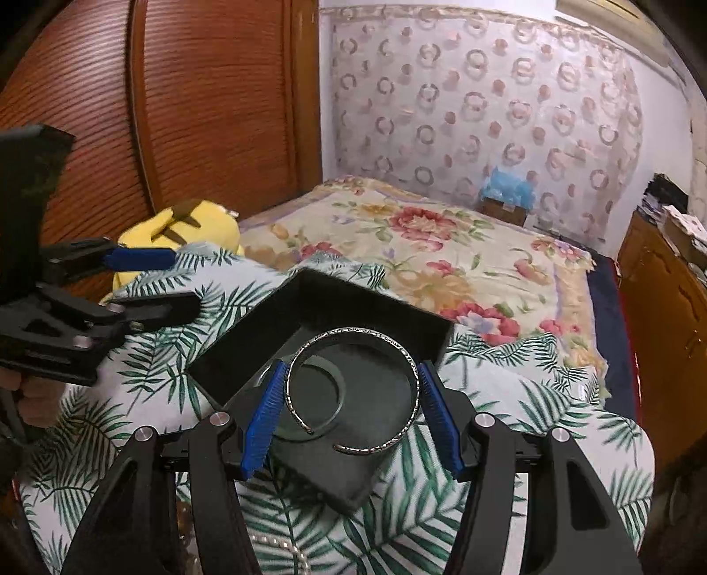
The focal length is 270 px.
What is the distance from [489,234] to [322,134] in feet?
5.379

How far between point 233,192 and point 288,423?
102.7 centimetres

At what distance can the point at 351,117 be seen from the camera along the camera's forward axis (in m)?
1.777

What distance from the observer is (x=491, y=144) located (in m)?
1.434

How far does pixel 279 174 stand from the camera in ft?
3.724

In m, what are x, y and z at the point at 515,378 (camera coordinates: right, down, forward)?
(0.134, 0.066, 0.187)

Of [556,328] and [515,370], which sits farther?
[556,328]

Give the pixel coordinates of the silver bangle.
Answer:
(354,389)

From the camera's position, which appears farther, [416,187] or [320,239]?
[416,187]

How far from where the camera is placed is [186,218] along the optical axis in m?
0.594

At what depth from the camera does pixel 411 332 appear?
0.616 ft

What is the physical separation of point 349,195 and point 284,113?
1.643 feet

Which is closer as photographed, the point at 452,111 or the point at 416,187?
the point at 452,111

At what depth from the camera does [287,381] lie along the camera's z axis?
4.35 inches

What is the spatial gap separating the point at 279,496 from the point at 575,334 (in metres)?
0.799

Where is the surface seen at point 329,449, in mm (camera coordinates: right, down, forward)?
(-15, 99, 158)

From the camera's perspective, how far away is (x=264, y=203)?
1132 millimetres

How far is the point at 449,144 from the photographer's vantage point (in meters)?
1.575
